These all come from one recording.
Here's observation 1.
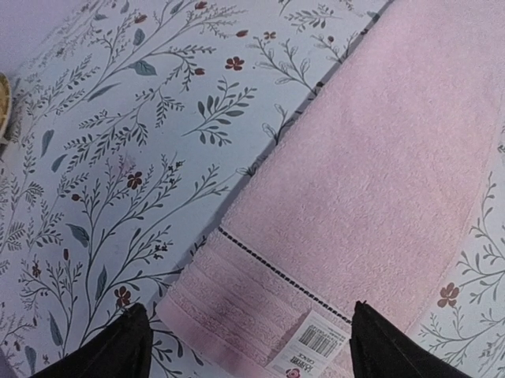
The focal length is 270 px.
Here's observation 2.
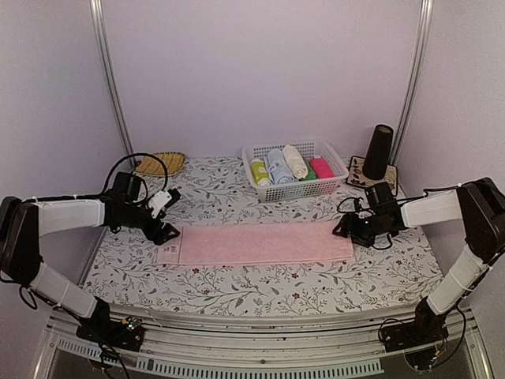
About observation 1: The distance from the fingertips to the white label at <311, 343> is 9 cm.
